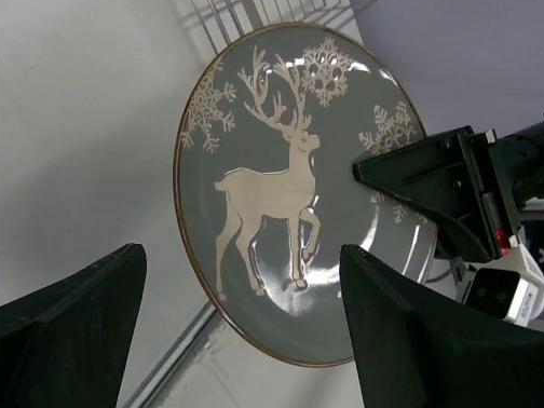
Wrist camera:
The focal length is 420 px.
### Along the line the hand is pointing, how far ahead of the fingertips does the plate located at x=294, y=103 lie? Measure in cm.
12.8 centimetres.

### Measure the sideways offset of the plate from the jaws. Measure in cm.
Right 2.8 centimetres.

